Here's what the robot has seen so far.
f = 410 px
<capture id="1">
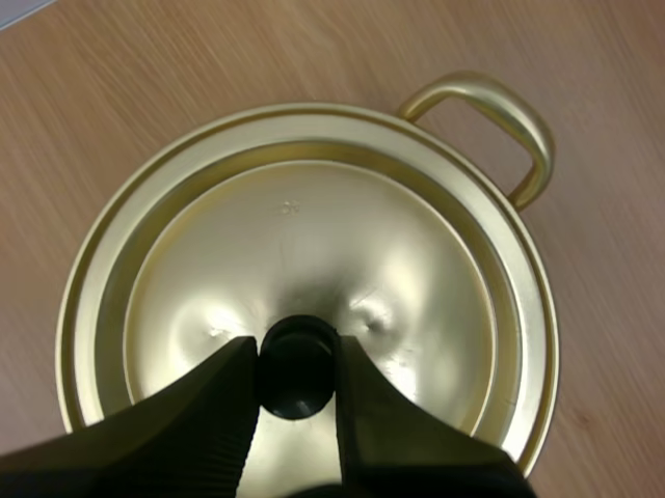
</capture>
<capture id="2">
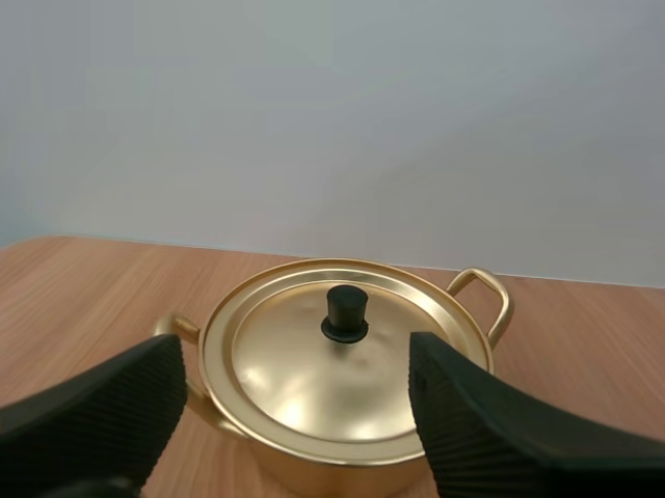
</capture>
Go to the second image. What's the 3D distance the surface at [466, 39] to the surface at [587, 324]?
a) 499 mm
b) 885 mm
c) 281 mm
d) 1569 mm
c)
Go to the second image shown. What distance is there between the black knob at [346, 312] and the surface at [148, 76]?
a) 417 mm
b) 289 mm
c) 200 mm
b)
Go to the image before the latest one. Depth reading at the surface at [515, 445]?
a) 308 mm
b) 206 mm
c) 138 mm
c)
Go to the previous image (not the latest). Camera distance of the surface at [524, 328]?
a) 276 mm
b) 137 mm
b)
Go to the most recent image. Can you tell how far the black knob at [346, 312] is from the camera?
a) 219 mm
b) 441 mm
a)
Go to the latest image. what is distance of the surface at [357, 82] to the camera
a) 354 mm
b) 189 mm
a)
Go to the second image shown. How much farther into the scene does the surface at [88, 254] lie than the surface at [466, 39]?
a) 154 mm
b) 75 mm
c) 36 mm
b)
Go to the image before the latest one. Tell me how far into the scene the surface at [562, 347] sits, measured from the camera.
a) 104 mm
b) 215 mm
b)
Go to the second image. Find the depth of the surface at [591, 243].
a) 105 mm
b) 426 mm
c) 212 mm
b)
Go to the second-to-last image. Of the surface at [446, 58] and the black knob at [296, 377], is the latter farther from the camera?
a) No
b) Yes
a)
